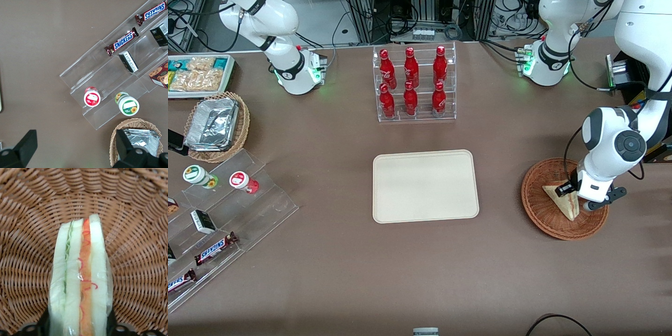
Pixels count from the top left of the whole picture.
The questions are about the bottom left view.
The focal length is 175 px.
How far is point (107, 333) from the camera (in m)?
0.128
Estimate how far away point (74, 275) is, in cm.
14.6
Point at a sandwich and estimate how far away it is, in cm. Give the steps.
Pixel: (80, 296)
Opposite edges: (50, 287), (112, 290)
Size in pixels = √((112 − 50)² + (290 − 287)²) = 62 px
Actual size ≈ 5.2 cm
Depth = focal length × actual size ÷ size in pixels = 175 × 5.2 ÷ 62 = 14.7 cm
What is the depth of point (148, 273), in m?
0.221
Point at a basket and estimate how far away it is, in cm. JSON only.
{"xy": [164, 251], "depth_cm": 21.9}
